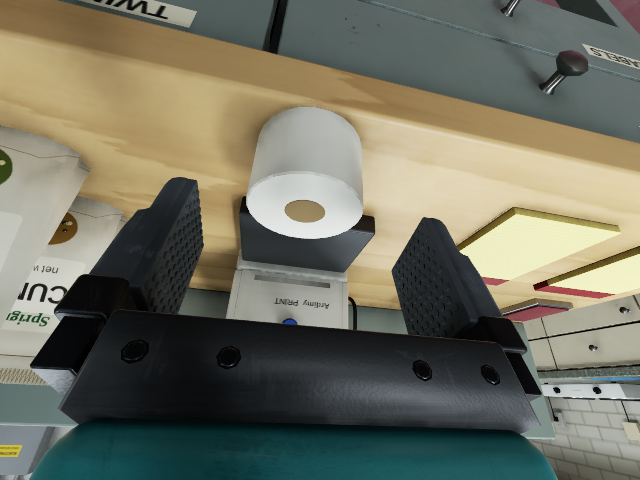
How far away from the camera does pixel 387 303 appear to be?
0.511 m

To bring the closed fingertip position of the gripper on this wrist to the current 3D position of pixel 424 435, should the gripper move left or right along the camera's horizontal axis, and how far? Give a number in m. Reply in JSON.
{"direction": "right", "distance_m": 0.026}

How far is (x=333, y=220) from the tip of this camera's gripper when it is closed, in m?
0.050

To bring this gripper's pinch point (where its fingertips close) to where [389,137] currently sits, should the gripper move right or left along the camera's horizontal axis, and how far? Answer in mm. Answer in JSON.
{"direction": "right", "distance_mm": 49}

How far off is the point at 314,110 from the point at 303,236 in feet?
0.265

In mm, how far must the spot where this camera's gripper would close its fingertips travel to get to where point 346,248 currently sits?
152

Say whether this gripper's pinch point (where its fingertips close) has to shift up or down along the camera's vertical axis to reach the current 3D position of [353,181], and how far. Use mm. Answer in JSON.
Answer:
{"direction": "up", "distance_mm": 28}

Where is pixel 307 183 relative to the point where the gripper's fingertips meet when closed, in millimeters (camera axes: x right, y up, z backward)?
(-2, 26, -17)

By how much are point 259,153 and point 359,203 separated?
6.4 cm

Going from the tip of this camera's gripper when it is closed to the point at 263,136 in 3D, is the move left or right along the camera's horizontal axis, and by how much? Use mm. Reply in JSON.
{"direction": "left", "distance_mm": 29}

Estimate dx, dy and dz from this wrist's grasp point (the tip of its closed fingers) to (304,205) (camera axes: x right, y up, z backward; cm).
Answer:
(-0.4, 1.6, -3.4)

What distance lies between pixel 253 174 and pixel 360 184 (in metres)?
0.061

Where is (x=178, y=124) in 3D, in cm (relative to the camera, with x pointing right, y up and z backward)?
(-9.0, 7.3, -18.0)

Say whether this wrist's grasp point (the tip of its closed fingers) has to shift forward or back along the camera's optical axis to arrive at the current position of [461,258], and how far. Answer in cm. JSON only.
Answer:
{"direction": "back", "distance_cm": 2.2}

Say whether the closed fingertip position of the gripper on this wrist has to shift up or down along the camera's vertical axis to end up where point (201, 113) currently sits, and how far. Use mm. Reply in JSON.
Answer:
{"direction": "up", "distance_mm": 73}

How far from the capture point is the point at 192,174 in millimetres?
222

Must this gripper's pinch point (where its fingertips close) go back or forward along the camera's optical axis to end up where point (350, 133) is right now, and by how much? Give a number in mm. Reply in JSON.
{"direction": "forward", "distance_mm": 38}

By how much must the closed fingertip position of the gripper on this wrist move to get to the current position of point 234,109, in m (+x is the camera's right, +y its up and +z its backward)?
(-0.046, 0.074, -0.037)

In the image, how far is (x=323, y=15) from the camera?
0.787 feet

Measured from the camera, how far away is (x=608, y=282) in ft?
1.174
